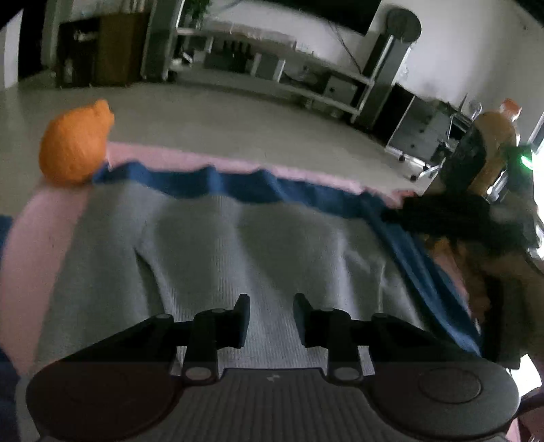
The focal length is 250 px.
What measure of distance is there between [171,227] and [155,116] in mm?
1339

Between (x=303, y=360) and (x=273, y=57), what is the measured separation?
198.0 cm

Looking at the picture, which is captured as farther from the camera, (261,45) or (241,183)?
(261,45)

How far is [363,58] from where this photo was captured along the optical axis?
1.690m

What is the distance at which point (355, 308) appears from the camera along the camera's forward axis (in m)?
0.246

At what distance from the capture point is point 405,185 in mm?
1554

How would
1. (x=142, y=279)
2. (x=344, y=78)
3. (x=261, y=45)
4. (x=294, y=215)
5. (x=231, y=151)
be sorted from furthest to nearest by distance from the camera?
(x=344, y=78) → (x=261, y=45) → (x=231, y=151) → (x=294, y=215) → (x=142, y=279)

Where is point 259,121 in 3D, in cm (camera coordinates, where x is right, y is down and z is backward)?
(-9.8, -76.4, -149.9)

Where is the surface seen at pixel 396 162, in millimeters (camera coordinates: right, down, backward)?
(987, -636, -1822)

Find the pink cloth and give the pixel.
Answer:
(30,238)

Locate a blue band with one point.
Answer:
(237, 185)

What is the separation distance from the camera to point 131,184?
0.236m

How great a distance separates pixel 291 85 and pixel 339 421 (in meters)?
2.117

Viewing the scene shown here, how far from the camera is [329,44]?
5.237 ft

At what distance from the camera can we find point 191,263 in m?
0.221

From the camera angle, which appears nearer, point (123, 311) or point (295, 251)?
point (123, 311)

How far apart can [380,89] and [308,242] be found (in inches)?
84.69

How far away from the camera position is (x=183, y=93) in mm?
1524

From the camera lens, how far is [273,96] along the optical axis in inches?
73.94
